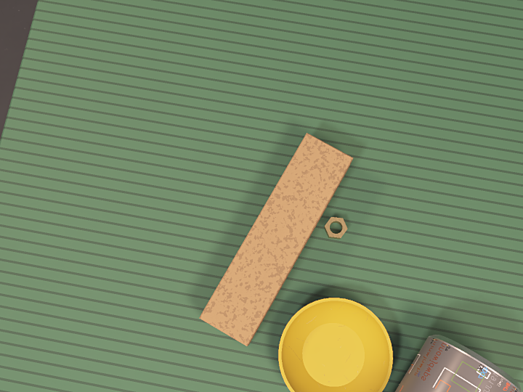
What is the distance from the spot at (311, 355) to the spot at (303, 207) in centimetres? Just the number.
11.5
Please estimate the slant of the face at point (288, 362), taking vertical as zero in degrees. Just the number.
41
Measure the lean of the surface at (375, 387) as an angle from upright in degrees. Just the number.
36
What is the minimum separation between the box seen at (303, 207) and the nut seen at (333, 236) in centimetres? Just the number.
0.6
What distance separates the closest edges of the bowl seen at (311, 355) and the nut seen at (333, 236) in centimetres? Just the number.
5.1
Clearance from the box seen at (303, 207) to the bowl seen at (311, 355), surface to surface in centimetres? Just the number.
1.8
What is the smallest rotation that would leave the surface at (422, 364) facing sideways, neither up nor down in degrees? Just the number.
22
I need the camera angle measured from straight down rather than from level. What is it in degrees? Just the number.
11
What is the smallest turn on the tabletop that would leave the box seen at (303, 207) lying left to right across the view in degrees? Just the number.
60
